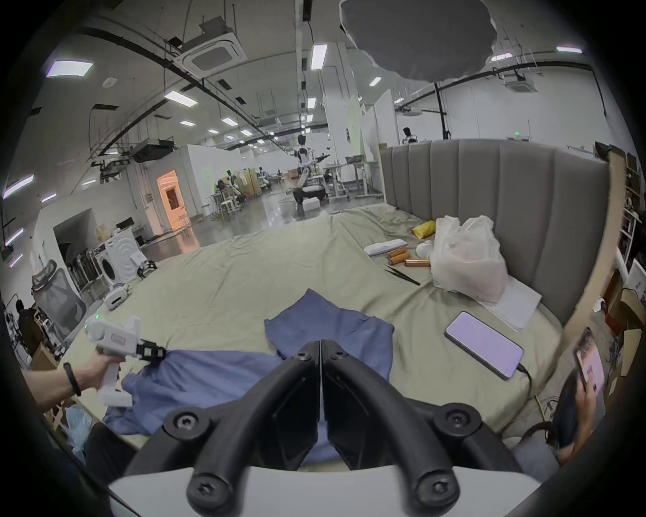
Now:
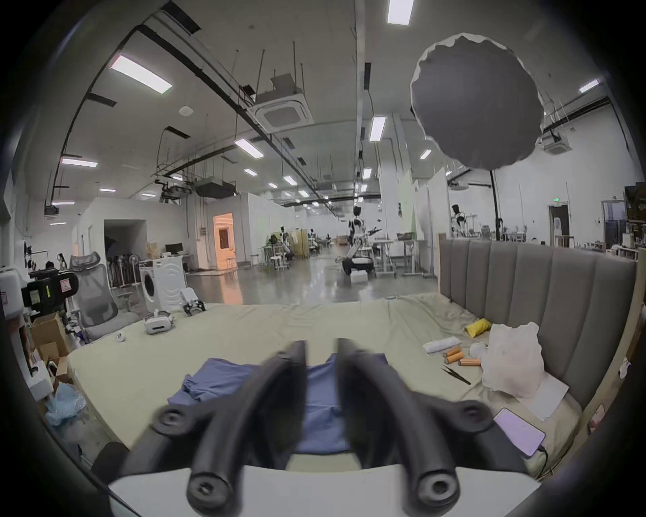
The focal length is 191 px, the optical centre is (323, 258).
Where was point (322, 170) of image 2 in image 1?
[263, 106]
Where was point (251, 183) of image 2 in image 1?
[190, 134]
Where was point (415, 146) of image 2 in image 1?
[363, 74]
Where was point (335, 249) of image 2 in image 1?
[287, 184]
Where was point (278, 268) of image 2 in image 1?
[231, 212]
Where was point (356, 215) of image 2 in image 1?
[302, 144]
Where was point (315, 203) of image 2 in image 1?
[260, 141]
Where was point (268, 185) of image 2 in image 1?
[208, 132]
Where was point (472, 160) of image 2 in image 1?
[412, 72]
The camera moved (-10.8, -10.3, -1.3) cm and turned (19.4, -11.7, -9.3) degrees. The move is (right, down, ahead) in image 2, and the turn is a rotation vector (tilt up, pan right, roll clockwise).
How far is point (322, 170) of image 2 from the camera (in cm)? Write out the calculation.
Same point in image 1: (263, 106)
Lens distortion: too large to triangulate
Estimated depth ≈ 795.5 cm
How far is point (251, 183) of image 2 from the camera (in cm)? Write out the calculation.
Same point in image 1: (190, 134)
Lens distortion: too large to triangulate
Estimated depth ≈ 769.7 cm
